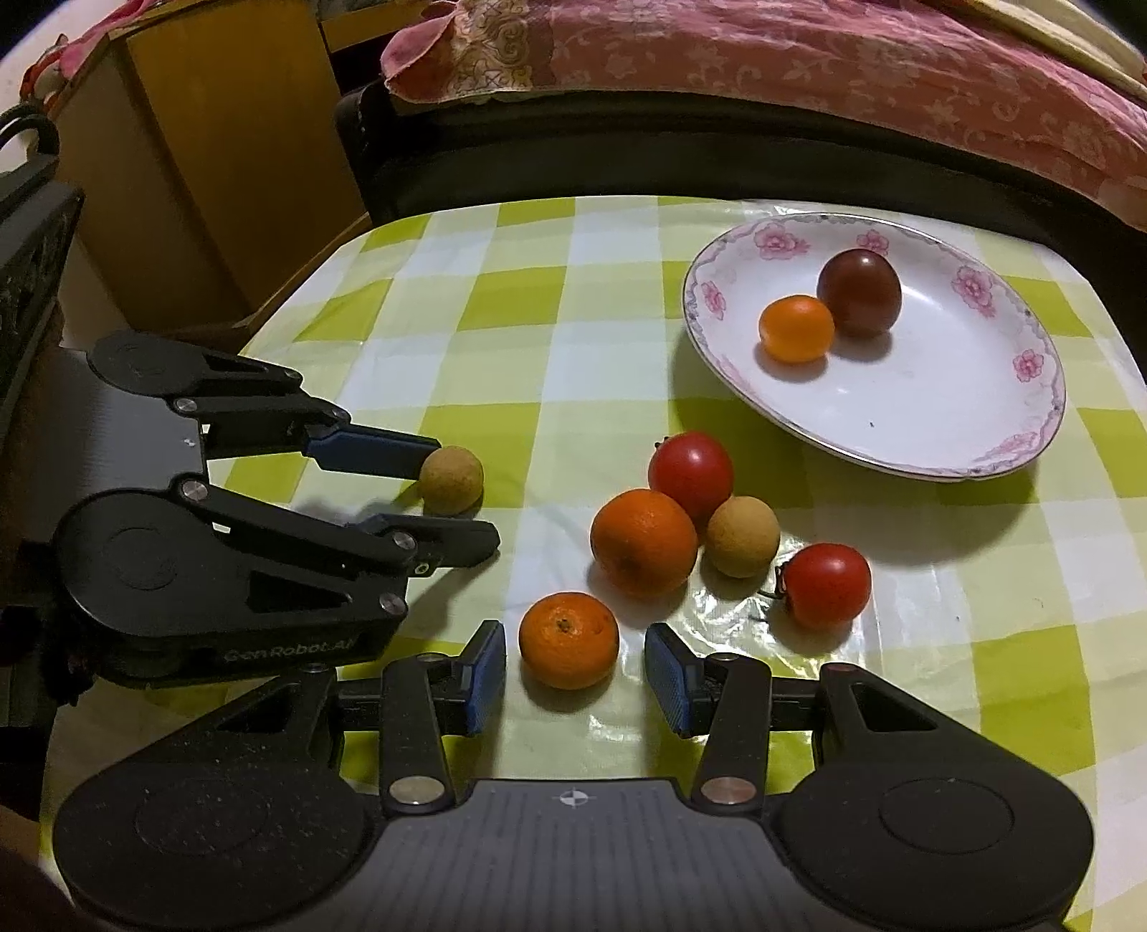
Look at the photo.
How wide is the small mandarin where the fingers would close on it? No need to be exact.
About 3 centimetres

I need the actual distance from the small mandarin at [567, 638] to the red tomato at [690, 472], not the on-screen one. No need to be exact.
About 7 centimetres

I'm wondering whether the tan longan is less wide than 4.4 centimetres.
Yes

